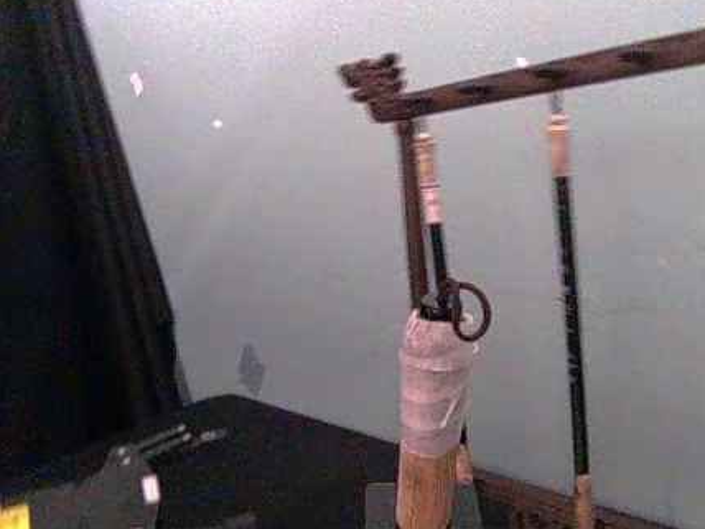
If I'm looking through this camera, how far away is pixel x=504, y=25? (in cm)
49.3
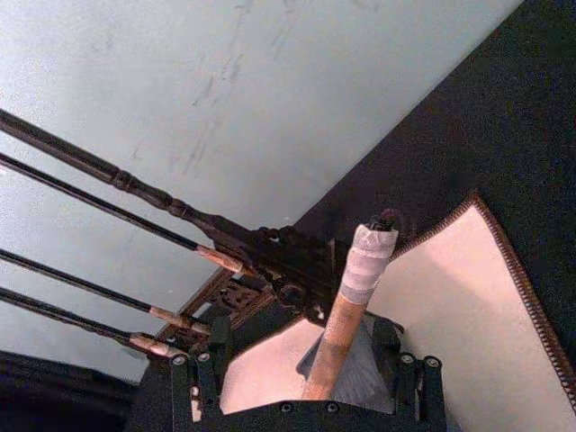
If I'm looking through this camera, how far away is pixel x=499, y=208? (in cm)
21.8
